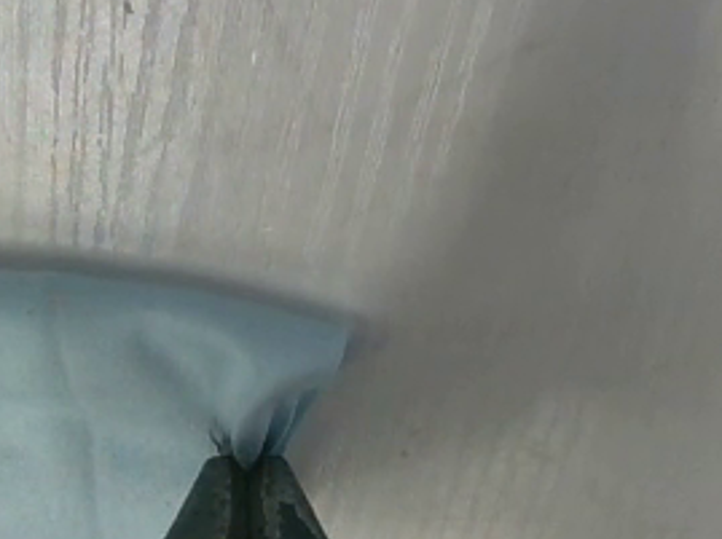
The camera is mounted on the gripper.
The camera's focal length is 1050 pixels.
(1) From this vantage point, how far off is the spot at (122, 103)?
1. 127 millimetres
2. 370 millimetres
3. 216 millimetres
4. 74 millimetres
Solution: 1
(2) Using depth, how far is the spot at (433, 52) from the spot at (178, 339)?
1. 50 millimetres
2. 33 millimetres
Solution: 1
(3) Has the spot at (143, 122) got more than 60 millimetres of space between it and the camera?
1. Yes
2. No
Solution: 1
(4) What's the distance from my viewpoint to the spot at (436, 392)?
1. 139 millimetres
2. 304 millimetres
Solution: 1
